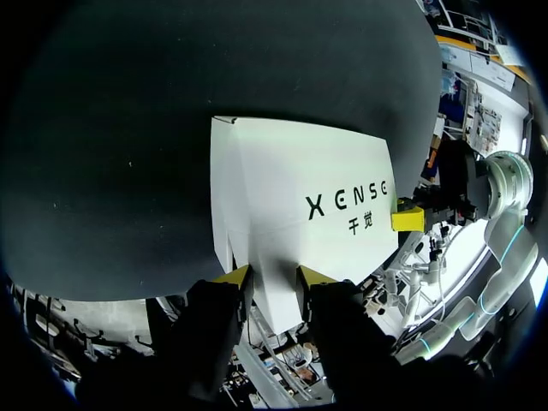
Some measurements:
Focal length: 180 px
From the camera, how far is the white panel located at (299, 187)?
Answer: Close to 0.107 metres.
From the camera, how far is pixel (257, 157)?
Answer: Close to 0.094 metres.
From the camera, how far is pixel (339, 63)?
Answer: Close to 0.146 metres.
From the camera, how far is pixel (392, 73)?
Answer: Close to 0.189 metres.
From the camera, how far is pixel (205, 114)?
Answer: Close to 0.119 metres.
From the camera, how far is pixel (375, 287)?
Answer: Close to 1.677 metres.
